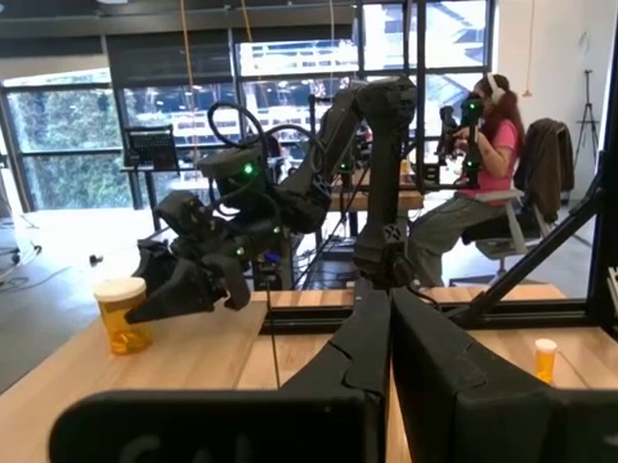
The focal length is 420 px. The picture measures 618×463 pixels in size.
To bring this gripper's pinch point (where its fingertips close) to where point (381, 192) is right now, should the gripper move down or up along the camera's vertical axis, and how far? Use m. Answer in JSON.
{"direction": "up", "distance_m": 0.083}

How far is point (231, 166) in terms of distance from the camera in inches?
19.09

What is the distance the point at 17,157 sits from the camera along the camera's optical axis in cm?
455.9

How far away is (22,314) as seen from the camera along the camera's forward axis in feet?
9.463

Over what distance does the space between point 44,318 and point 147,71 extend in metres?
2.637

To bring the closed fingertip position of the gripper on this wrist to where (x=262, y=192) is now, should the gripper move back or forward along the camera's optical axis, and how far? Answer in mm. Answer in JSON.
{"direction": "forward", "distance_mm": 399}

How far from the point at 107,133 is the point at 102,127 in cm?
6.9

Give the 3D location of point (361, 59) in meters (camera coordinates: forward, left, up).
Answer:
(4.087, -0.522, 1.696)

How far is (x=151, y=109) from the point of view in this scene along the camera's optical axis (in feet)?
14.295

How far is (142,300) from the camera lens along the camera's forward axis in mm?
427

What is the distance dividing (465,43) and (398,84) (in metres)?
3.954

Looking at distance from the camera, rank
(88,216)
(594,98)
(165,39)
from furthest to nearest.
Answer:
(88,216), (165,39), (594,98)

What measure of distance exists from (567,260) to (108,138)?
443.1 cm

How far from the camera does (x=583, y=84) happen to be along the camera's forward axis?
3.703 metres

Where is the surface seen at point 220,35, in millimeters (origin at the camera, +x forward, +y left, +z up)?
(4198, 857, 1933)

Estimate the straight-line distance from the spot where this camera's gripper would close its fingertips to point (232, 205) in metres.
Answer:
0.407

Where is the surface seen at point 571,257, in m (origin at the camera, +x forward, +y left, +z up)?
(3.028, -2.025, -0.204)

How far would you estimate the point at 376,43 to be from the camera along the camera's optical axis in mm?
4031

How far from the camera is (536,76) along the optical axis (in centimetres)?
376.3

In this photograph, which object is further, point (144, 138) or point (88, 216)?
point (88, 216)

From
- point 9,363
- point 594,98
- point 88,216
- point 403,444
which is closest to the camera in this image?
point 403,444

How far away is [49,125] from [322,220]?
4.845 m

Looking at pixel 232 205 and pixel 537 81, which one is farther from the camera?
pixel 537 81

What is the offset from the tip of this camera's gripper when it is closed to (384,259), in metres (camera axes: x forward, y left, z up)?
(0.559, -0.103, -0.025)

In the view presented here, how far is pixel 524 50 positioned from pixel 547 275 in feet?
7.454

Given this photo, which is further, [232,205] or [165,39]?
[165,39]

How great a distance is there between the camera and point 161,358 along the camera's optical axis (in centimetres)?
41.4
